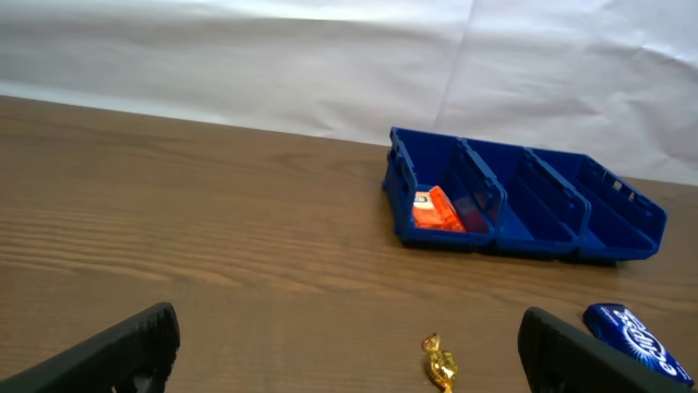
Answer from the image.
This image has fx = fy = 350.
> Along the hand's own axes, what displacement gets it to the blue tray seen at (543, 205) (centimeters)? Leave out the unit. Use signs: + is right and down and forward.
[22.9, 12.9, 32.9]
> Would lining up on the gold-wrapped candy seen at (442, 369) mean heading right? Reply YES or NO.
YES
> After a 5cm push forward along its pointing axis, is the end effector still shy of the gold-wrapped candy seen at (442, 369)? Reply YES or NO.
YES
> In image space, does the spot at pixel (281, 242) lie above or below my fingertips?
above
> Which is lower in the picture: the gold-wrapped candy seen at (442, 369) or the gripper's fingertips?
the gold-wrapped candy seen at (442, 369)
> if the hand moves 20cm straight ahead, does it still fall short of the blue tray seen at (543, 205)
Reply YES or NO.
YES
